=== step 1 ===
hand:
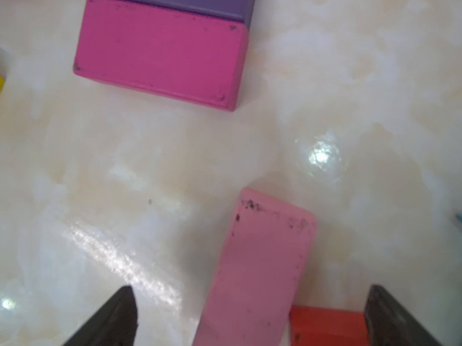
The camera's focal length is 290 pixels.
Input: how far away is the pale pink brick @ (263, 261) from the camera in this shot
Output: The range from the camera to the pale pink brick @ (263, 261) is 10.2 cm.
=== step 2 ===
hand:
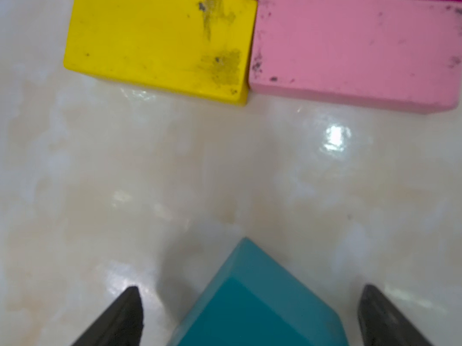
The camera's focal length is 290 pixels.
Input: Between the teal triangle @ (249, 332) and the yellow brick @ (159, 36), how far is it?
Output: The estimated distance from the teal triangle @ (249, 332) to the yellow brick @ (159, 36) is 8.3 cm.
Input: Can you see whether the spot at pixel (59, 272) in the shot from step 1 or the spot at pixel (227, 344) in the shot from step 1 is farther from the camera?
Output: Of the spot at pixel (59, 272) in the shot from step 1 and the spot at pixel (227, 344) in the shot from step 1, the more distant from the viewpoint is the spot at pixel (59, 272) in the shot from step 1.
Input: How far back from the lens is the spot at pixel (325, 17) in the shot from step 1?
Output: The camera sees the spot at pixel (325, 17) in the shot from step 1 at a depth of 10.5 cm.
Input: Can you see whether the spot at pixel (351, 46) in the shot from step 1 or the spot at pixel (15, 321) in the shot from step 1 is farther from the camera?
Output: Measured from the camera, the farther of the spot at pixel (351, 46) in the shot from step 1 and the spot at pixel (15, 321) in the shot from step 1 is the spot at pixel (15, 321) in the shot from step 1.
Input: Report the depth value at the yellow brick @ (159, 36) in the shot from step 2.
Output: The camera sees the yellow brick @ (159, 36) in the shot from step 2 at a depth of 9.0 cm.
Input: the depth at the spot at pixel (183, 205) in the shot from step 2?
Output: The spot at pixel (183, 205) in the shot from step 2 sits 10.8 cm from the camera.
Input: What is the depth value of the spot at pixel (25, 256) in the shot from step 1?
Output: Judging by eye, the spot at pixel (25, 256) in the shot from step 1 is 13.5 cm from the camera.
